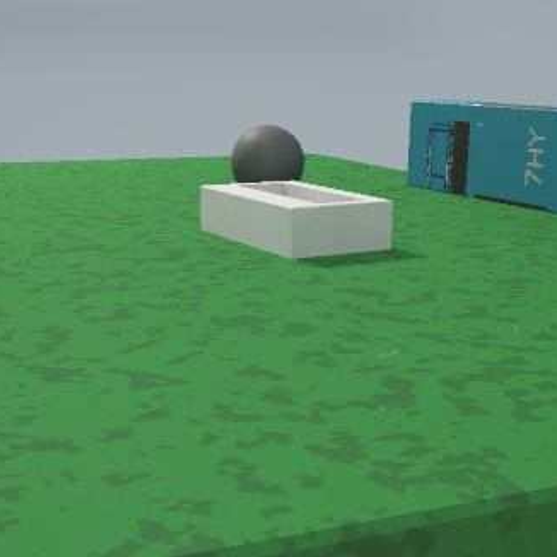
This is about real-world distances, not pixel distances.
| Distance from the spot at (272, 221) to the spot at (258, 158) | 15 centimeters |
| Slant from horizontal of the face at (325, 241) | 90 degrees |
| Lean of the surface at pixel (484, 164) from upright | 0 degrees |
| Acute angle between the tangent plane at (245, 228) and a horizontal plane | 90 degrees |
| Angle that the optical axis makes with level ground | 12 degrees |
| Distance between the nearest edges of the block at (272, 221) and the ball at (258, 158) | 7 centimeters |
